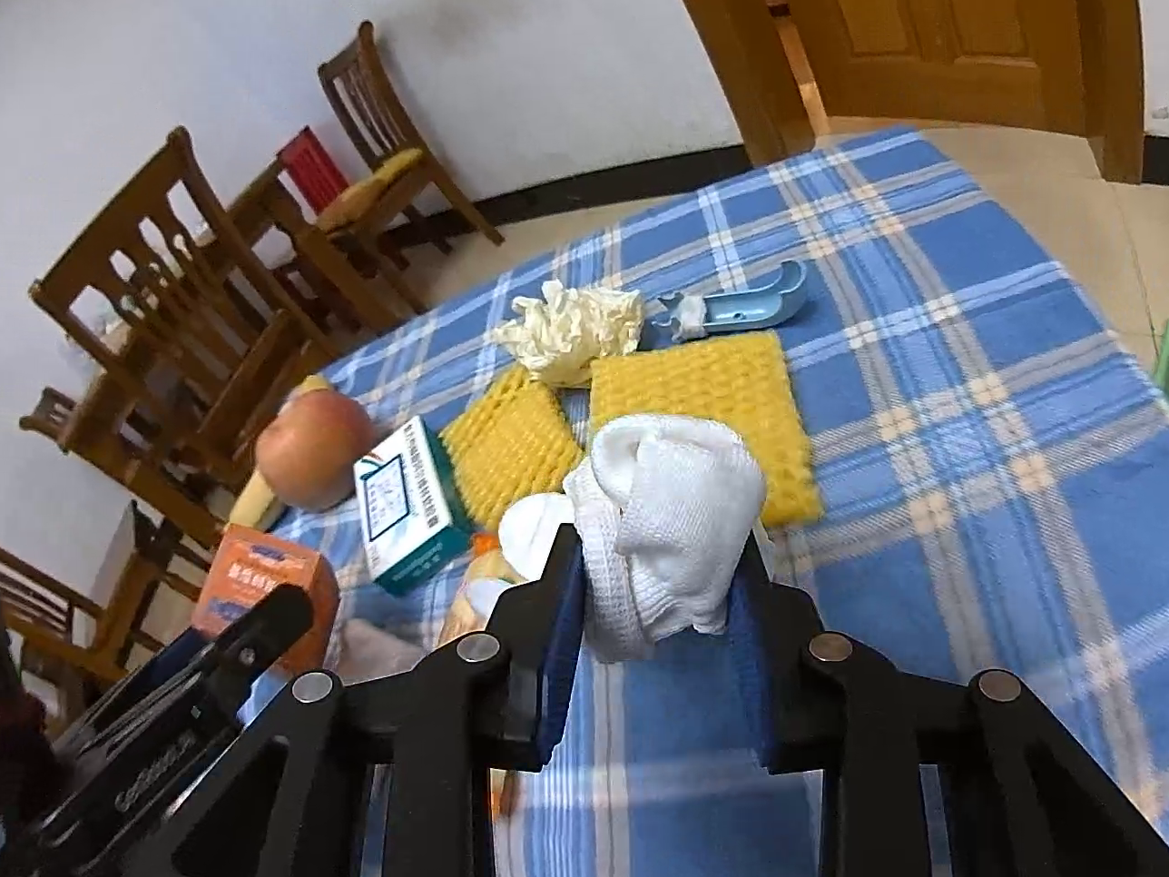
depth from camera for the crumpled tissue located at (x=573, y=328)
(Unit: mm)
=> Around 249 millimetres
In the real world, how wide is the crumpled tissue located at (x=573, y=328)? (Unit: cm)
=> Around 6.4 centimetres
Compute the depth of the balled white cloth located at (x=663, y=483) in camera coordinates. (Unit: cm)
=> Around 10.5 centimetres
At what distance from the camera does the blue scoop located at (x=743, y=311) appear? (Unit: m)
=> Around 0.249 metres
